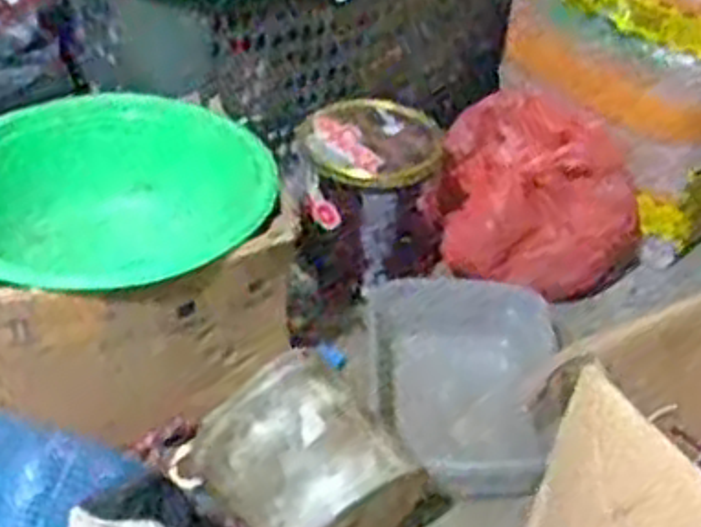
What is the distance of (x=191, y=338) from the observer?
0.92 m

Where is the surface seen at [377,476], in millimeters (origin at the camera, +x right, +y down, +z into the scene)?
(20, 154, 833)

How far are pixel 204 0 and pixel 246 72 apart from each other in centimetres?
8.4

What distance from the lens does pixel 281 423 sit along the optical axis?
34.00 inches

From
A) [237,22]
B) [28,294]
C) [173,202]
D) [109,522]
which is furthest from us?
[237,22]

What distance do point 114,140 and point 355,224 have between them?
9.91 inches

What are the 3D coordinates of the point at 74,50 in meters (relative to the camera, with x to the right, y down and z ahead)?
(-0.263, -0.204, 1.151)

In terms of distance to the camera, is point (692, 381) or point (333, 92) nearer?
point (692, 381)

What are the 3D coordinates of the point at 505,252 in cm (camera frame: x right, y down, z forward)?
(16.6, -1.2, 121.8)

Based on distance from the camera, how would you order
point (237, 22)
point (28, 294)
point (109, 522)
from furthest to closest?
point (237, 22) > point (28, 294) > point (109, 522)

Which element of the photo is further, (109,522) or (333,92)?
(333,92)

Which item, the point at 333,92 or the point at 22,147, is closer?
the point at 22,147

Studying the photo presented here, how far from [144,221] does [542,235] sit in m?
0.43

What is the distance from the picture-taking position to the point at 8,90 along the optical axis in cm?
113.1

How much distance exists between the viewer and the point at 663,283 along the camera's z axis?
1230 mm

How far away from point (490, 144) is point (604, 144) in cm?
13.6

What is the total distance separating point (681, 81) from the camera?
115.5 cm

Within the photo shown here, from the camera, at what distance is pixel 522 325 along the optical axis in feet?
3.62

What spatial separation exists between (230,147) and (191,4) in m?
0.17

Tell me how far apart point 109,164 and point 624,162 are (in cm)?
54.2

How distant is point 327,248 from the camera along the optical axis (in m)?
1.17

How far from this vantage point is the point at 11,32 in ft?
3.71

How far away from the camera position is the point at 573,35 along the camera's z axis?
1200 millimetres
